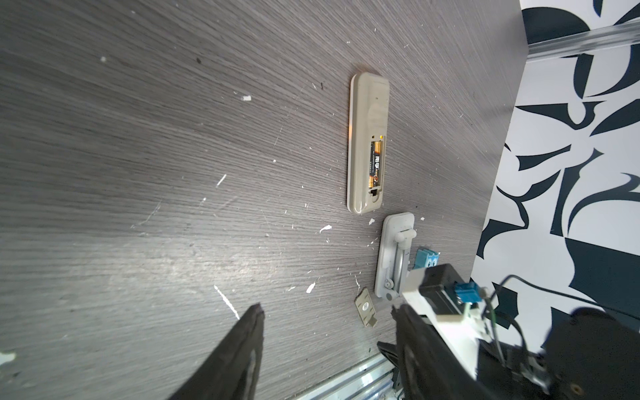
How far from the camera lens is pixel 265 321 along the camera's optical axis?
206 millimetres

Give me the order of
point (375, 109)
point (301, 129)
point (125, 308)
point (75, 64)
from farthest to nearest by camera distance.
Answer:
point (375, 109) → point (301, 129) → point (125, 308) → point (75, 64)

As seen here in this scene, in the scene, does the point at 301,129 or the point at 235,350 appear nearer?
the point at 235,350

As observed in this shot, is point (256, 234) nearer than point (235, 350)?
No

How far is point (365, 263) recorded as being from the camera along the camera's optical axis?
0.956ft

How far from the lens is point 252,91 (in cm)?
16.3

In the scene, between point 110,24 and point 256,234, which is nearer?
point 110,24

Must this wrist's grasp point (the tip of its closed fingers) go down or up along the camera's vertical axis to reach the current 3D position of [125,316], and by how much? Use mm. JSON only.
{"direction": "down", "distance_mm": 21}

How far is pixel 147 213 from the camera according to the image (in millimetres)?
136

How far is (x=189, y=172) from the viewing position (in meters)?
0.146

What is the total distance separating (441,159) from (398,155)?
13.2 centimetres

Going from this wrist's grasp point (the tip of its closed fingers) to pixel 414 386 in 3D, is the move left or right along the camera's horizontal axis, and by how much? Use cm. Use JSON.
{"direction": "right", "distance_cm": 3.1}

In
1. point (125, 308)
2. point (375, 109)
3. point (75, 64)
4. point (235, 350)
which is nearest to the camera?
point (235, 350)

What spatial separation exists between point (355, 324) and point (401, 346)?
239 millimetres

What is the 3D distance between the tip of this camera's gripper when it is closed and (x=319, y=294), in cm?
16.2

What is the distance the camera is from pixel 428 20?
288 millimetres

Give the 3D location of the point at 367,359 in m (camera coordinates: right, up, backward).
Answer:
(0.061, -0.239, -0.340)

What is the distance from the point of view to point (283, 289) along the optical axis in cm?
21.3

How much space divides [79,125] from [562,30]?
945 millimetres

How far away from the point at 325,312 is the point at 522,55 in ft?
2.548

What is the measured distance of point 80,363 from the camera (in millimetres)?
128

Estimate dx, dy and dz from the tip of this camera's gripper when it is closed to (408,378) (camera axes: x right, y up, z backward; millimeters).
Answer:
(30, -13, 12)

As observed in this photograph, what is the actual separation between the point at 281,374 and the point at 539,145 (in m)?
0.804

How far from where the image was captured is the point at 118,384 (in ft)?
0.464

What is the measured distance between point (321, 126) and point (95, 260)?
0.176m

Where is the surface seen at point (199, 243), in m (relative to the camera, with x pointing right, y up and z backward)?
(-0.091, -0.034, -0.158)

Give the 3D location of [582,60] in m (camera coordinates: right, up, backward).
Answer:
(0.671, 0.321, -0.586)
